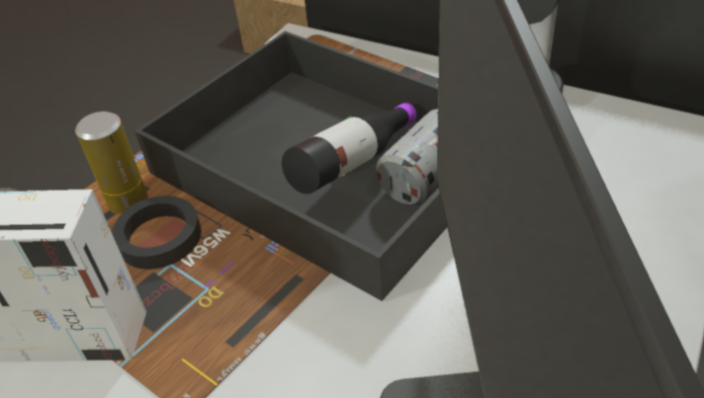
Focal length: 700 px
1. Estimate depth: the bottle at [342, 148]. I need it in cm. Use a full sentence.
Measured from the camera, the bottle at [342, 148] is 85.2 centimetres away.
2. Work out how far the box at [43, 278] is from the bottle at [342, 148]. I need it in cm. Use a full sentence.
The actual distance between the box at [43, 278] and the bottle at [342, 148] is close to 35.8 centimetres.
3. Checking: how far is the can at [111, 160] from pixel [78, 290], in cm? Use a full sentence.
A string stretched from the can at [111, 160] to pixel [78, 290] would measure 22.8 centimetres.
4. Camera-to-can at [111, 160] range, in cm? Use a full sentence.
The depth of the can at [111, 160] is 86.6 centimetres.
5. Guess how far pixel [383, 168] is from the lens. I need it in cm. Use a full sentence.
Pixel [383, 168] sits 87.9 centimetres from the camera.
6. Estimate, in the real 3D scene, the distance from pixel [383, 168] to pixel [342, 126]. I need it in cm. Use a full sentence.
The distance separating pixel [383, 168] and pixel [342, 126] is roughly 7.3 centimetres.
